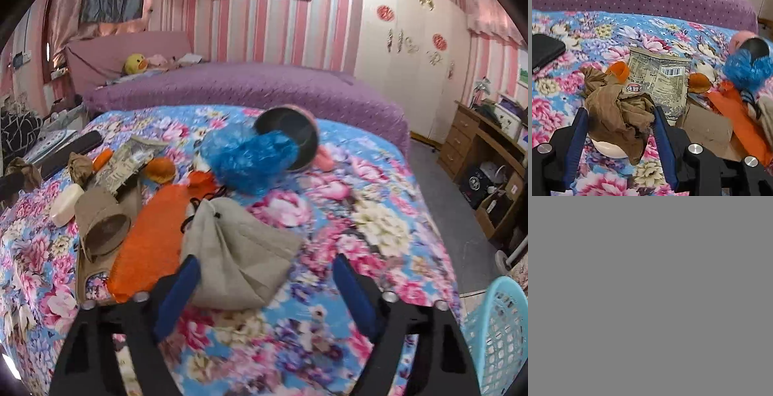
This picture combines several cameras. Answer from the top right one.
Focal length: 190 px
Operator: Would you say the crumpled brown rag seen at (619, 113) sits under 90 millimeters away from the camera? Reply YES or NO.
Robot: NO
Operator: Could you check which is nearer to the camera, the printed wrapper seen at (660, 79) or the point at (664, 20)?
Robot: The printed wrapper seen at (660, 79) sits closer.
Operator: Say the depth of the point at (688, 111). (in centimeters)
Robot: I'd say 20.5 centimeters.
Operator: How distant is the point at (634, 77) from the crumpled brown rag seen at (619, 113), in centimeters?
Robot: Roughly 14.5 centimeters.
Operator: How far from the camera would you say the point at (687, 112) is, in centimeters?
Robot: The camera is 20.7 centimeters from the point at (687, 112).
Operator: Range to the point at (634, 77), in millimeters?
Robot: I'd say 264 millimeters.
